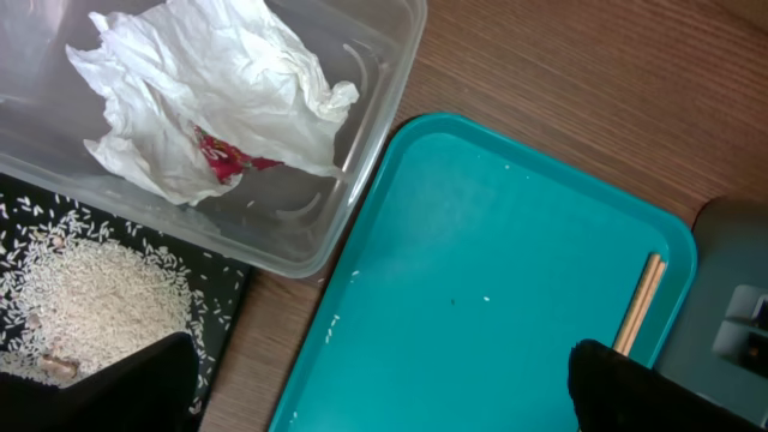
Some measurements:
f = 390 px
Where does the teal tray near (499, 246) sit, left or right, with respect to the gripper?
right
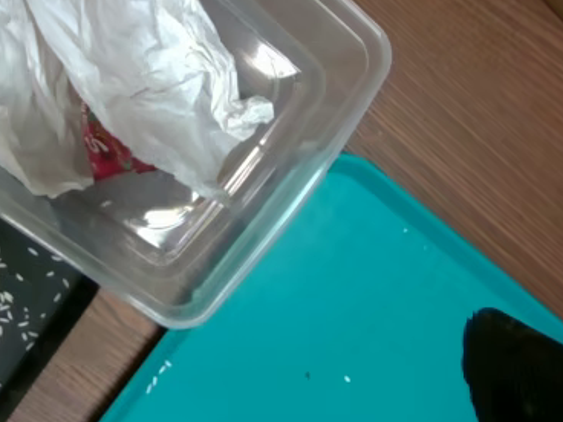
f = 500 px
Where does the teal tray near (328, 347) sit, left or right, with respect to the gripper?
right
